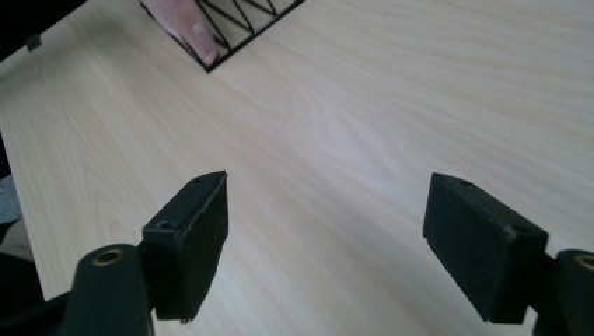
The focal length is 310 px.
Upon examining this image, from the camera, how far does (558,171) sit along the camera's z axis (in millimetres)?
171

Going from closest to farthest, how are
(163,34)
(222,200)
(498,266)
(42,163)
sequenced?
(498,266) < (222,200) < (42,163) < (163,34)

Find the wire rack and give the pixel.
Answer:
[231, 21]

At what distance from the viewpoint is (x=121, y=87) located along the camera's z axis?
340 millimetres

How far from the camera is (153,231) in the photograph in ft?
0.216

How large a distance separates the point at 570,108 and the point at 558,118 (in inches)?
0.41

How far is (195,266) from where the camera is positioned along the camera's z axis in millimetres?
73

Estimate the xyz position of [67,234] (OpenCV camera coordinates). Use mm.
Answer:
(-195, 56, 258)

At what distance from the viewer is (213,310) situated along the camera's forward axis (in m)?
0.192

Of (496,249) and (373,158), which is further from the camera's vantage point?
(373,158)

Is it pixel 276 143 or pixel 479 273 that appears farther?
pixel 276 143

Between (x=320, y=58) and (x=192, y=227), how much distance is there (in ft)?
0.761

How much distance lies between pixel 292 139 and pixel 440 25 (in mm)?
153

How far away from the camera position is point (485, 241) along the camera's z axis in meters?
0.073

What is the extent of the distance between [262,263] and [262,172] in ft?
0.220

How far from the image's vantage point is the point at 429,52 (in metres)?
0.236

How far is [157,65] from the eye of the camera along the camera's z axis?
339 mm

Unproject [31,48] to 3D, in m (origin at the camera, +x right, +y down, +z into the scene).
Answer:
(-0.404, -0.185, 0.462)
